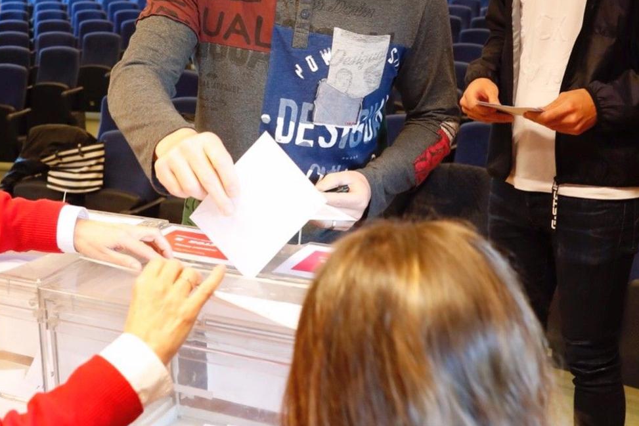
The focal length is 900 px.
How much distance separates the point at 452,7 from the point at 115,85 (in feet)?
31.1

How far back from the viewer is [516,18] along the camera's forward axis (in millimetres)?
2110

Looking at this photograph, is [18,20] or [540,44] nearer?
[540,44]

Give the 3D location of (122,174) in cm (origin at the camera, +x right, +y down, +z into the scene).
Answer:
(-97, -19, 445)

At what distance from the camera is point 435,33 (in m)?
1.82

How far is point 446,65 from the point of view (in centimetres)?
185

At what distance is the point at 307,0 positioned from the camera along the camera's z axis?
1721mm

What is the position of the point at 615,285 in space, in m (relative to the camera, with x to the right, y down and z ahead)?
(0.67, 0.16, 2.01)

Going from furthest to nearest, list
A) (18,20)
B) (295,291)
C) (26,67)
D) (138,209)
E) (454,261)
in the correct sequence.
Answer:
1. (18,20)
2. (26,67)
3. (138,209)
4. (295,291)
5. (454,261)

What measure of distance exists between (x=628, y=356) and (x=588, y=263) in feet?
4.25

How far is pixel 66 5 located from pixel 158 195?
9747 mm

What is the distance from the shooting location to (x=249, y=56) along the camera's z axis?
174cm

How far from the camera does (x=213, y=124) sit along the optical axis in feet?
5.86

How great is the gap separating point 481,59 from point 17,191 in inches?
120

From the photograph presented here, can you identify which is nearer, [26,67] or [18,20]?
[26,67]

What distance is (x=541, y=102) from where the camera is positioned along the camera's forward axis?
6.74 feet

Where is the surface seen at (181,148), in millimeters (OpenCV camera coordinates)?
(-192, -92, 1257)

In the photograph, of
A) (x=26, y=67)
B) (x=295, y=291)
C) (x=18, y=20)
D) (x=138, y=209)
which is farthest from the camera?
(x=18, y=20)

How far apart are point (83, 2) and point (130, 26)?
2.61 meters

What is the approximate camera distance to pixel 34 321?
4.70ft

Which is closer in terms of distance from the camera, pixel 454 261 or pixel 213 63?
pixel 454 261

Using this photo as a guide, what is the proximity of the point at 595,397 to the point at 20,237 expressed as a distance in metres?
1.35

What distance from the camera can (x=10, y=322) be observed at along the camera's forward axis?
147cm
